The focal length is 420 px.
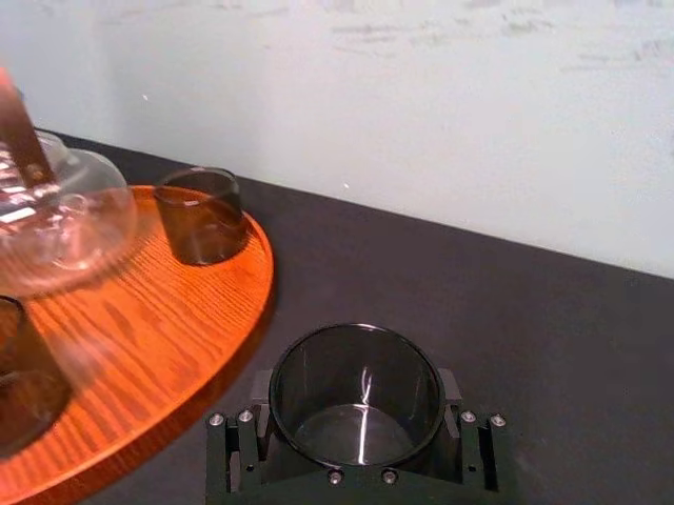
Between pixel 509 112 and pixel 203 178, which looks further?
pixel 203 178

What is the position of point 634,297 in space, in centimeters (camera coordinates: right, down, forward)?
(21.7, 2.8, 30.2)

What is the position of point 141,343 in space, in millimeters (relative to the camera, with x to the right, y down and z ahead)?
(-132, 57, 277)

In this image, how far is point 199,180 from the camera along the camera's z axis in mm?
358

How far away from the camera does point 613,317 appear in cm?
28.6

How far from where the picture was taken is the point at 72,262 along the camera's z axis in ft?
0.990

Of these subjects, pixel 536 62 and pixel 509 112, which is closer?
pixel 536 62

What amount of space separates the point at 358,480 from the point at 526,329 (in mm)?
200

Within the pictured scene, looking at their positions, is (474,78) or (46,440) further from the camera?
(474,78)

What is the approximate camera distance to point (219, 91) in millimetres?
465

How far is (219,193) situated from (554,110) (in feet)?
0.865

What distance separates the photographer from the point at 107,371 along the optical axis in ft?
0.845

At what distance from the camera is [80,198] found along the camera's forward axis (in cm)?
30.5

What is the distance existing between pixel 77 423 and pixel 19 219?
0.151 m

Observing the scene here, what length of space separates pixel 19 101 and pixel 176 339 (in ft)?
0.592

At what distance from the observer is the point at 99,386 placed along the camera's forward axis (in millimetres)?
248

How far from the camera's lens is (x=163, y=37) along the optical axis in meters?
0.469

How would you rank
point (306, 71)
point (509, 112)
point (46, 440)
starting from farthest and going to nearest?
point (306, 71) → point (509, 112) → point (46, 440)

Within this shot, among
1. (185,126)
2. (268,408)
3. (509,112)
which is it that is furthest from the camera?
(185,126)

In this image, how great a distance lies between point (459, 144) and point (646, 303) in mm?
187

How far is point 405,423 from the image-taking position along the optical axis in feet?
0.610

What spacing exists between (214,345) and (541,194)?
28.4 centimetres

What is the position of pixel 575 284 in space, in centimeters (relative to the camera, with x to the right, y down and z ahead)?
(18.1, 2.0, 31.6)
